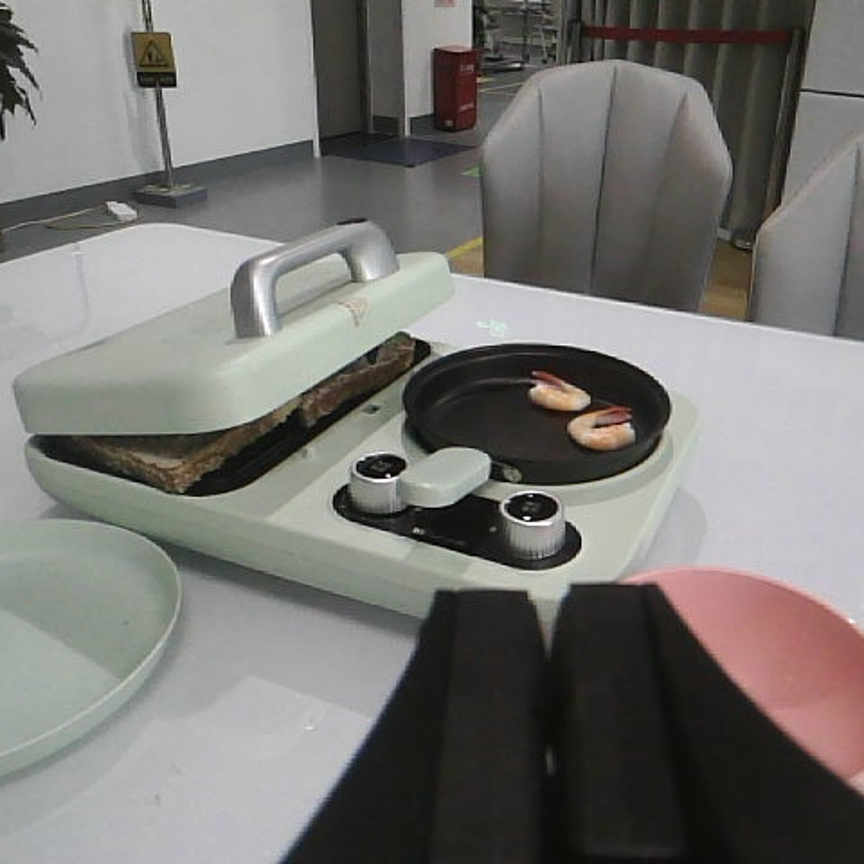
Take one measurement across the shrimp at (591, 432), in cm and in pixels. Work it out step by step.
True size ≈ 3.7 cm
Edges: (570, 436), (630, 425)
Size in pixels = √((630 - 570)² + (436 - 425)²) = 61 px
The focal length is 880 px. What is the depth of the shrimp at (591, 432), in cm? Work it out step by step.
Depth = focal length × true size / size in pixels = 880 × 3.7 / 61 = 53.4 cm
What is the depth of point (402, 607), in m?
0.436
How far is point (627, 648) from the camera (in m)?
0.097
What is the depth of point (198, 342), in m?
0.476
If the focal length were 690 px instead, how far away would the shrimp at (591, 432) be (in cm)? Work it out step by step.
Depth = focal length × true size / size in pixels = 690 × 3.7 / 61 = 41.9 cm
